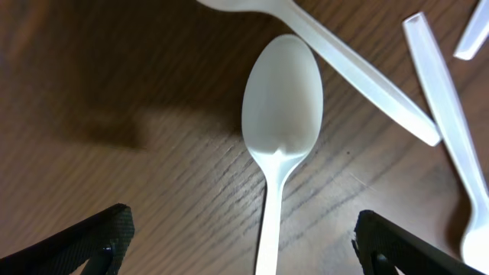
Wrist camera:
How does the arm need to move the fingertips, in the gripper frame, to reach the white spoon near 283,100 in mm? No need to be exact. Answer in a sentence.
The white spoon near 283,100 is 19 millimeters right, 39 millimeters up and 39 millimeters forward.
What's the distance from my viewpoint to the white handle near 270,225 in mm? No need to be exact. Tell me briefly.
137 millimeters or so.
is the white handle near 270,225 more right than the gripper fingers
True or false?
True.
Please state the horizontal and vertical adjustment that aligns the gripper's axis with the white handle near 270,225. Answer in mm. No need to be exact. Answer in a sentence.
To center the white handle near 270,225 on the tool axis, the gripper moves 16 millimeters right and 31 millimeters down.
